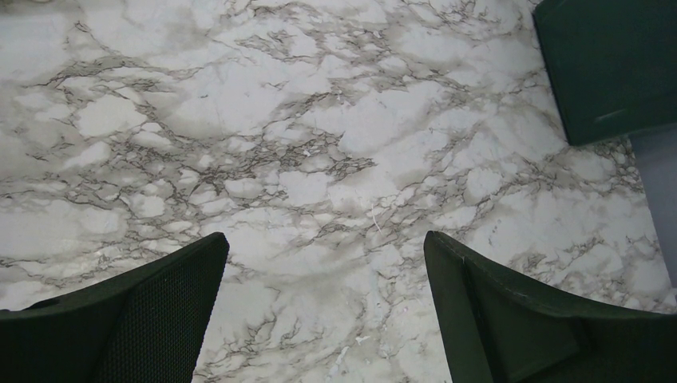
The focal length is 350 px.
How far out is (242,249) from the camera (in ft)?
1.192

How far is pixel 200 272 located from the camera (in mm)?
120

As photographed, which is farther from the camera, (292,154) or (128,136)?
(292,154)

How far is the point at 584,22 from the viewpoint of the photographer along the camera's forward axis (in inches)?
20.50

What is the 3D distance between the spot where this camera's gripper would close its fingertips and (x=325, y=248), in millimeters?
252

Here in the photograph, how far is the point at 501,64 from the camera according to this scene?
557 millimetres

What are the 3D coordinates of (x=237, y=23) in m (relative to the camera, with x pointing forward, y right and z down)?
(0.403, -0.122, -0.202)

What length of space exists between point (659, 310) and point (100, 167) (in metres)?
0.862

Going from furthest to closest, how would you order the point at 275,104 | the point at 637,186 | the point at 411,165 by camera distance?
the point at 637,186
the point at 411,165
the point at 275,104

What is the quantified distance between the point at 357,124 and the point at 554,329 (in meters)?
0.394

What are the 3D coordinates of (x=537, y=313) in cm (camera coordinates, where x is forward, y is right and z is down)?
(6.9, 3.9, 2.3)

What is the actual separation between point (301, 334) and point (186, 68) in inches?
12.37

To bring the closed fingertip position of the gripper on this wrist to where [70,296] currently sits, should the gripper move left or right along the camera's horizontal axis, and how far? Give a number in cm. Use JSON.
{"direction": "left", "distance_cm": 5.8}

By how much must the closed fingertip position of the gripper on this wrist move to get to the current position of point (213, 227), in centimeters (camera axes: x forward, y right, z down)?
(20.7, -12.5, 1.4)

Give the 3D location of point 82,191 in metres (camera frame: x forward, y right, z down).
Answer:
(0.319, -0.242, -0.004)

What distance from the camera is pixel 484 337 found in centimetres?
9.3

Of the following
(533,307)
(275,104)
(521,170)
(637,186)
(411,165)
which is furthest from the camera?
(637,186)

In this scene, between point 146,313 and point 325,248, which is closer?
point 146,313

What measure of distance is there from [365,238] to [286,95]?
7.66 inches

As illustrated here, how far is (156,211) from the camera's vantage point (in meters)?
0.339

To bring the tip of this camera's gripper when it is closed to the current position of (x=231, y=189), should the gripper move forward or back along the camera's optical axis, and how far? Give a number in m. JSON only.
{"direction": "forward", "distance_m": 0.220}

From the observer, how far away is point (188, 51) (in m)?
0.377

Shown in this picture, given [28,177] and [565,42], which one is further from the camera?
[565,42]

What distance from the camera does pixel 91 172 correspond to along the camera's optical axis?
32.4cm

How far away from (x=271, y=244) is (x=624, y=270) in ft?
1.974

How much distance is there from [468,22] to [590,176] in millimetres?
337

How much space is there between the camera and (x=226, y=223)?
362mm
